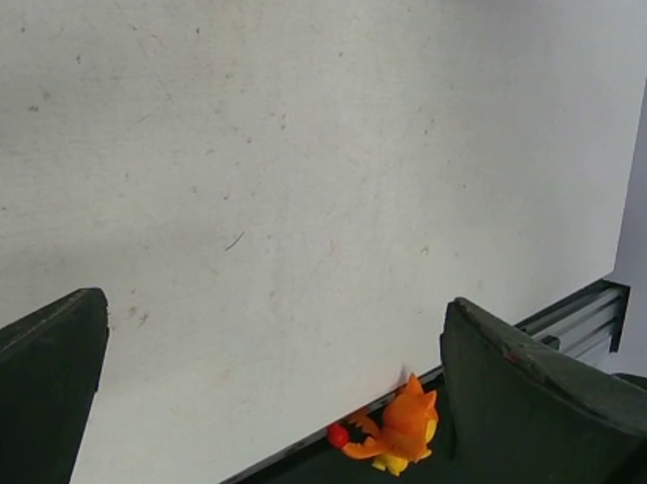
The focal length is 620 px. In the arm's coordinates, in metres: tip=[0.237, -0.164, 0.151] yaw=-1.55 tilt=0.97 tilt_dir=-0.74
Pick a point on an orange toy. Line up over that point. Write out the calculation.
Orange toy: pixel (395, 445)
Going straight down, the gripper lands at: (39, 218)
Error right in the picture ≈ 0.227 m
Error up in the picture ≈ -0.194 m
Picture right, in the arm's axes = (cos(yaw), sin(yaw)) = (cos(-1.55), sin(-1.55)) = (0.021, -1.000)
Picture up, in the arm's axes = (-sin(yaw), cos(yaw)) = (1.000, 0.021)
Move = error right · picture right + error up · picture up = 0.227 · (0.021, -1.000) + (-0.194) · (1.000, 0.021) = (-0.189, -0.231) m
Target = tip + move = (0.237, -0.164) + (-0.189, -0.231) = (0.048, -0.395) m
Length of the move = √((-0.189)² + (-0.231)²) = 0.298 m
Lined up already (within 0.02 m)? 0.298 ≥ 0.02, so no
